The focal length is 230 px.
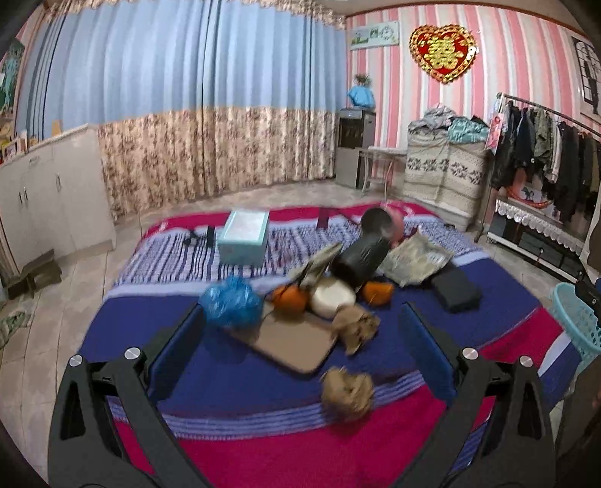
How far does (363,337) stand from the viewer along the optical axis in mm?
220

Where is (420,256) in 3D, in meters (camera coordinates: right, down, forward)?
(0.201, 0.022, 0.358)

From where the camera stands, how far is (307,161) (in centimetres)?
284.0

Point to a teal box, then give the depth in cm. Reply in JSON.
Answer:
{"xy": [246, 236], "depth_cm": 35.5}

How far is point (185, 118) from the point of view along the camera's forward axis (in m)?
1.777

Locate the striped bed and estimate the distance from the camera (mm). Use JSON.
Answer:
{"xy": [232, 373], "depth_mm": 202}

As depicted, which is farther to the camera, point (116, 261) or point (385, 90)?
point (385, 90)

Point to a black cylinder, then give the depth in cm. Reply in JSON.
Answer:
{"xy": [361, 259], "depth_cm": 30.3}

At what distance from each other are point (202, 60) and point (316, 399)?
2.537 m

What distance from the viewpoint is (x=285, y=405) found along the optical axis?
0.176 meters

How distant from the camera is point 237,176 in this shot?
2.432 metres

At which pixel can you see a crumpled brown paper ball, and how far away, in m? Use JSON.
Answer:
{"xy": [347, 388], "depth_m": 0.158}

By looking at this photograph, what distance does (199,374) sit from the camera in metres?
0.194

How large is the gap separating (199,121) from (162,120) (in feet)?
1.196

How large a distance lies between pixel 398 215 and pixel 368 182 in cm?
254.9

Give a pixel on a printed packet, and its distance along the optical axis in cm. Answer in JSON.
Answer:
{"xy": [416, 259], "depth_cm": 35.7}

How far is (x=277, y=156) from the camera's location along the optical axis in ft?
8.531

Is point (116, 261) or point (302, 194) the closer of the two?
point (116, 261)

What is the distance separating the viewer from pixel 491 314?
10.10 inches

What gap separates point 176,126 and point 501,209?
3.012 meters

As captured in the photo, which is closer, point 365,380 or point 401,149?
point 365,380

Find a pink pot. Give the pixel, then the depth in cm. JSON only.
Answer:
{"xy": [380, 223], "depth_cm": 41.5}

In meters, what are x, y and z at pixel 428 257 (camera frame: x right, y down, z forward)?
(0.213, 0.024, 0.351)
